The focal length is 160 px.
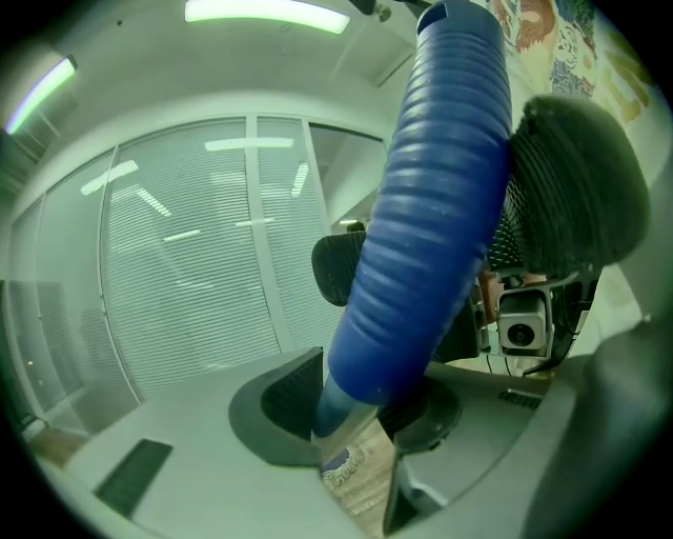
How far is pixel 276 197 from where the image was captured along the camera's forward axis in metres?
1.001

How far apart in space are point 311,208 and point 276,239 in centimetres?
34.5

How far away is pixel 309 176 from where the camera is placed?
1.115 meters

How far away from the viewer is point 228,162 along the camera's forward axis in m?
0.859

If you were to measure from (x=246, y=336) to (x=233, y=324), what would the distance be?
0.106 metres

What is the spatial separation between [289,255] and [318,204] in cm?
43.7

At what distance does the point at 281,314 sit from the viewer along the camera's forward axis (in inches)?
37.93

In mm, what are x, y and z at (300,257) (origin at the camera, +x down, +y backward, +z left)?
(-75, -1050, 276)

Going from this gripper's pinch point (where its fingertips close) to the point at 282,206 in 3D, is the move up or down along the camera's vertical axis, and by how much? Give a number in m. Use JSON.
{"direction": "up", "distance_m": 0.477}

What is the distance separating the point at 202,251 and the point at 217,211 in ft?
0.884

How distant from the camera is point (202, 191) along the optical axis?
2.579ft

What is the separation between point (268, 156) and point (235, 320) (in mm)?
1170

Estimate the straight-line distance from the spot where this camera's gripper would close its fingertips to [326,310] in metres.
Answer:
1.026

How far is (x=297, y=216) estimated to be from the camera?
105.8 centimetres

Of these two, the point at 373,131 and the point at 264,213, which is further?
the point at 373,131

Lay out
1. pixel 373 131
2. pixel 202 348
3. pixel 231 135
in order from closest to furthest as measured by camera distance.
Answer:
pixel 202 348
pixel 231 135
pixel 373 131

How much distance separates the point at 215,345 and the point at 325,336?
2.397ft

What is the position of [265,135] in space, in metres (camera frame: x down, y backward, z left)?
(-1.059, -0.974, 0.601)

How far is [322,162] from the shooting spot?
3.250m

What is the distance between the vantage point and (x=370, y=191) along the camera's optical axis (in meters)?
2.602

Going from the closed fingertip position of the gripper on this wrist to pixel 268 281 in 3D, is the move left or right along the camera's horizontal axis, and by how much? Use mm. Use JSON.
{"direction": "left", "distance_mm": 463}

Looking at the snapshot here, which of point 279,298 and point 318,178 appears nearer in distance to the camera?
point 279,298

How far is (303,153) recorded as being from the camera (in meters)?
1.102

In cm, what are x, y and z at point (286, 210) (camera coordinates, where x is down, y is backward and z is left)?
(-40.3, -102.8, 37.6)

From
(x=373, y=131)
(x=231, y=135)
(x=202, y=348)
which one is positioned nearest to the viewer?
(x=202, y=348)

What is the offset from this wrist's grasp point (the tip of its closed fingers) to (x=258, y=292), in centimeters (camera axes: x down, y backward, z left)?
(9.3, -80.4, 52.2)

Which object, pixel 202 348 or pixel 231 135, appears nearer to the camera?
pixel 202 348
